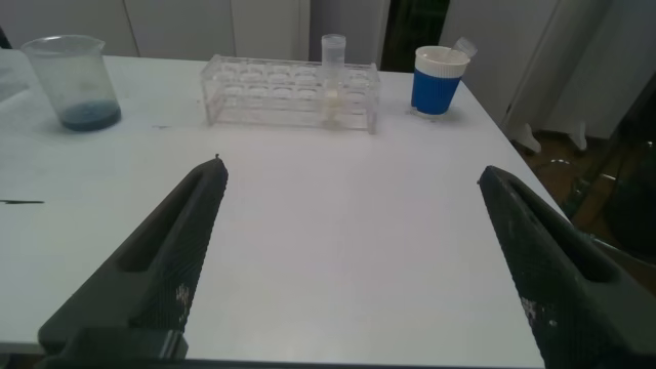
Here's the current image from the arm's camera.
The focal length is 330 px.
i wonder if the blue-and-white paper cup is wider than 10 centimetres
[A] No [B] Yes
[A] No
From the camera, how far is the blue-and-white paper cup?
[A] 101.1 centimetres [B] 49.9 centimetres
[B] 49.9 centimetres
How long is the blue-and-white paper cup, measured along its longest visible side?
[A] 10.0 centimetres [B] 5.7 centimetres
[A] 10.0 centimetres
